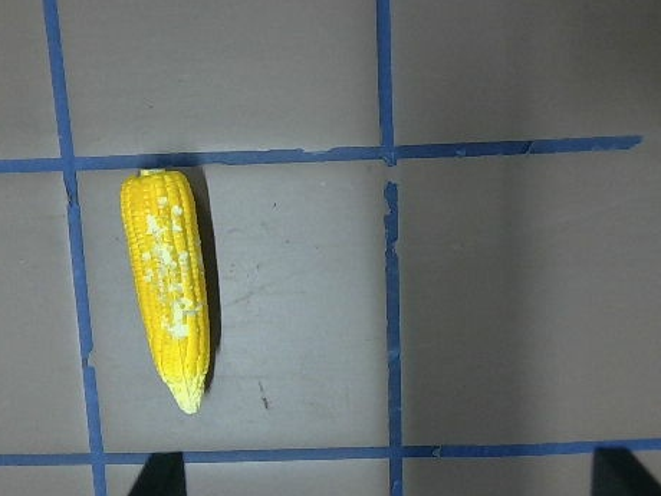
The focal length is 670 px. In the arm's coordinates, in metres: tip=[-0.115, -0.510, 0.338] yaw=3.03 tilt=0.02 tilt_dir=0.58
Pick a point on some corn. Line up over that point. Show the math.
Corn: pixel (157, 199)
Going straight down, the gripper lands at: (358, 246)
Offset right in the image ~ -0.137 m
Offset up in the image ~ 0.043 m
Image right, in the arm's axes = (cos(yaw), sin(yaw)) = (cos(3.03), sin(3.03)) = (-0.994, 0.111)
Image up, in the arm's axes = (-sin(yaw), cos(yaw)) = (-0.111, -0.994)
Move = offset right * image right + offset up * image up = -0.137 * (-0.994, 0.111) + 0.043 * (-0.111, -0.994) = (0.131, -0.058) m
New position = tip + move = (-0.115, -0.510) + (0.131, -0.058) = (0.016, -0.568) m
Distance to move = sqrt(0.131**2 + (-0.058)**2) = 0.143 m
Already lined up (within 0.02 m)? 0.143 >= 0.02, so no
